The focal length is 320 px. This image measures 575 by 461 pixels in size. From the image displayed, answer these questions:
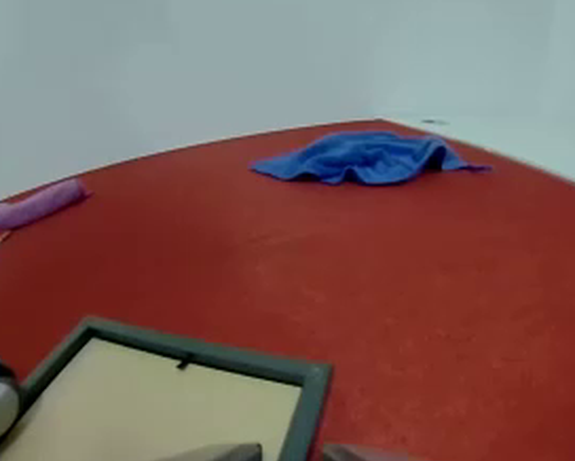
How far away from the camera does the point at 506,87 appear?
888 millimetres

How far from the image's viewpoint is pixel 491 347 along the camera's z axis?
145 mm

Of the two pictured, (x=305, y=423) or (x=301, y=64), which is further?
(x=301, y=64)

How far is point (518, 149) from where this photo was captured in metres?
0.52

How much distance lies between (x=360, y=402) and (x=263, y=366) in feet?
0.16

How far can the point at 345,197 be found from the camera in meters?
0.34

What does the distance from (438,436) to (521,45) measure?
1.22 m

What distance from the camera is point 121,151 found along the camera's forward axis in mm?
621

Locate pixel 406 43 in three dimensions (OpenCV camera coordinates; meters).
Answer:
(0.292, -0.472, 0.738)

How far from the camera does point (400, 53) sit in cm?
74.3

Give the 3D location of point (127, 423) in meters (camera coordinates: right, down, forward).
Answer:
(-0.071, 0.082, 0.114)

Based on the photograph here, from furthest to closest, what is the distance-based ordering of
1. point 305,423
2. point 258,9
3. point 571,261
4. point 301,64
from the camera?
point 301,64, point 258,9, point 571,261, point 305,423

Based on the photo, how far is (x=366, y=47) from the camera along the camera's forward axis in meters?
0.71

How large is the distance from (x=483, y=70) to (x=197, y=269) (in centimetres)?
101.7

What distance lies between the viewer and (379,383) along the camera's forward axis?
13.4 cm

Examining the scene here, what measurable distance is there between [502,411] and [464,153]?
1.528 ft

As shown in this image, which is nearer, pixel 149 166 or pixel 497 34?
pixel 149 166

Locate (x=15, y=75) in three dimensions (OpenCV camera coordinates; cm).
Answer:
(-51.1, -32.1, 48.8)

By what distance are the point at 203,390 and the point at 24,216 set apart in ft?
1.39

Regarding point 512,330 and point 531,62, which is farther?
point 531,62

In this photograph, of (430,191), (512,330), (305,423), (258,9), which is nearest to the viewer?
(305,423)

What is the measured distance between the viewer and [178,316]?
7.40 inches

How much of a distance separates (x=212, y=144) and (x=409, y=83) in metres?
0.52
